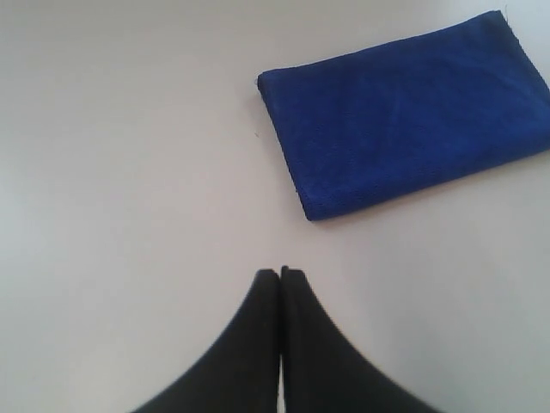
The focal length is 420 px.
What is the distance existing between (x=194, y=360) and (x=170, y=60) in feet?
1.080

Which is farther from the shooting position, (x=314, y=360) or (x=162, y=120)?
(x=162, y=120)

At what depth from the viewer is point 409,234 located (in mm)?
387

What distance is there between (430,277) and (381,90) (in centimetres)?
19.7

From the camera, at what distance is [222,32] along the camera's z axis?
20.03 inches

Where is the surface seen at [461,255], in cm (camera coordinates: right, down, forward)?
(16.6, 6.1, 37.8)

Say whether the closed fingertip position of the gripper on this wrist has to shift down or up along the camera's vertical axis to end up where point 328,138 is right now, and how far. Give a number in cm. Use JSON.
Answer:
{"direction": "up", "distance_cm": 8.0}

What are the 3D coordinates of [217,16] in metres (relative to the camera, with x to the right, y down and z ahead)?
(-0.068, -0.208, 0.518)

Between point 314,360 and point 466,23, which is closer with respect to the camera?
point 314,360

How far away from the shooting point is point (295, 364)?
7.5cm

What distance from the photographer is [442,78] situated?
45.0 cm

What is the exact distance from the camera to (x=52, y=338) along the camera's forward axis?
33.8cm

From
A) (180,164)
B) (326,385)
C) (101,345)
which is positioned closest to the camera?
(326,385)

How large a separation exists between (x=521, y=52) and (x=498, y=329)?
0.297m

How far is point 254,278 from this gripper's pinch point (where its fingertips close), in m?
0.243

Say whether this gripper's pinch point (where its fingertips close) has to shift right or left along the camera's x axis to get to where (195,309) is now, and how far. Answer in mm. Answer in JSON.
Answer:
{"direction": "left", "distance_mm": 66}

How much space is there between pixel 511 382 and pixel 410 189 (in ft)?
0.565

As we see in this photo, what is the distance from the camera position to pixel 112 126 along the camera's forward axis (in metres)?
0.445

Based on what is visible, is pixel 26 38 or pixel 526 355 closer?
pixel 526 355

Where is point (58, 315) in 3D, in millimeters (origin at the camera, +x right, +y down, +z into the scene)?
(-175, 104, 347)

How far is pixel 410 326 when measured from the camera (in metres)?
0.346

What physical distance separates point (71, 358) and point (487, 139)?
0.411m

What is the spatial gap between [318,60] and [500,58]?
195 millimetres

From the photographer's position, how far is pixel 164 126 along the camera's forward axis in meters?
0.446

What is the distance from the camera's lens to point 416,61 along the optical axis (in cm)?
46.4

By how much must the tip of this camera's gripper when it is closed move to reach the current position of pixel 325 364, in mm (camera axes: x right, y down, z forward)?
(7, -2, -48)

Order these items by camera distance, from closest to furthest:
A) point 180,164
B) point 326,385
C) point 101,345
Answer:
point 326,385
point 101,345
point 180,164
